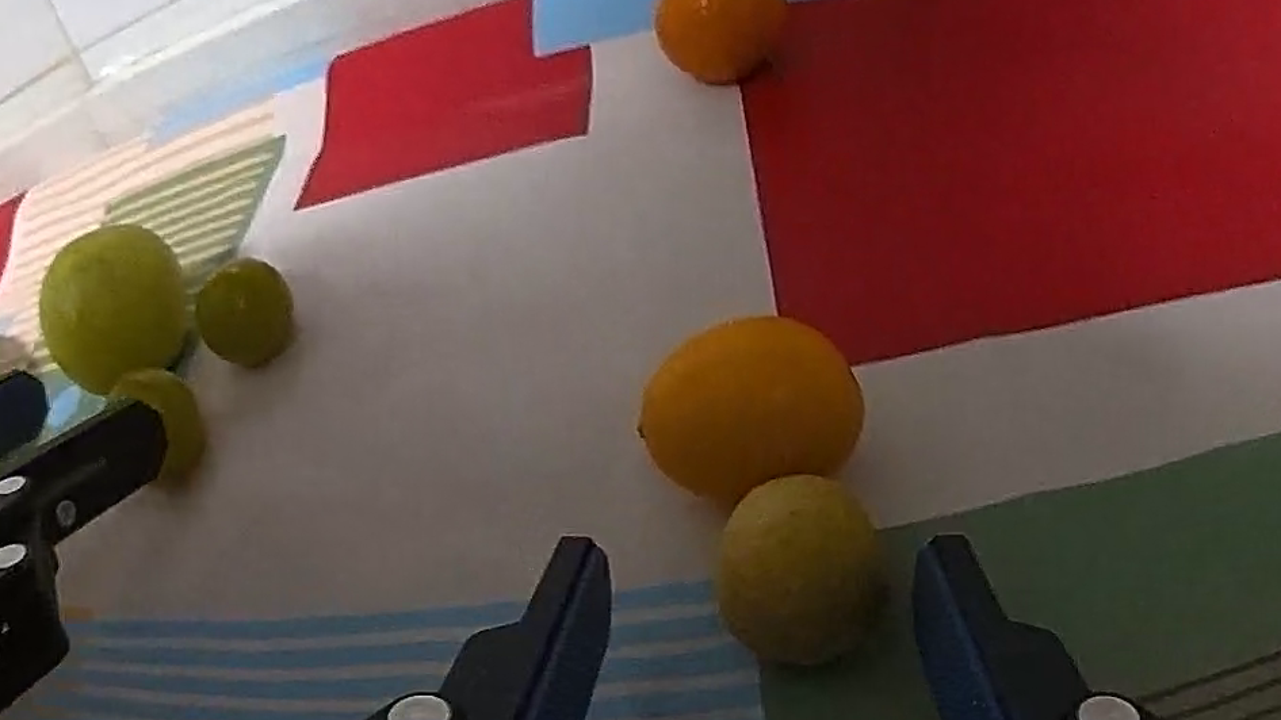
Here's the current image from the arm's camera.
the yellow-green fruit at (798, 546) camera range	11.8 cm
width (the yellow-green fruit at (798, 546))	2.4 cm
